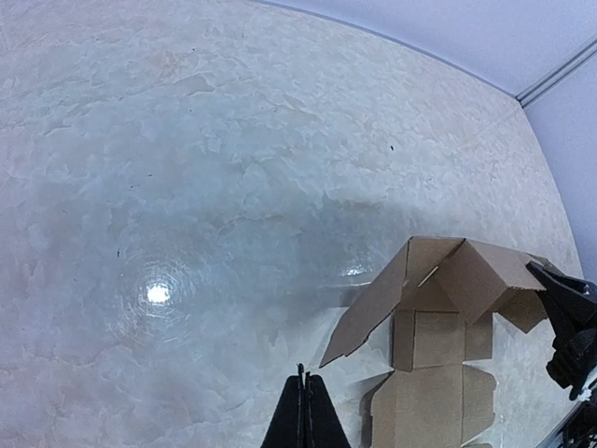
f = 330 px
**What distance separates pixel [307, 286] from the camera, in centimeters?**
Roughly 28.3 centimeters.

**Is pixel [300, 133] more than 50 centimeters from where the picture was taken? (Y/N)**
N.

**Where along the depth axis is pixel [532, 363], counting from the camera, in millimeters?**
Roughly 370 millimeters.

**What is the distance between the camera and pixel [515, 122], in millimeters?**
Roughly 615 millimeters.

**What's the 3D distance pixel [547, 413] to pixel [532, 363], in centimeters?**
Roughly 10.3 centimeters.

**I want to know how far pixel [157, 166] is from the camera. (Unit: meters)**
Roughly 0.267 meters.

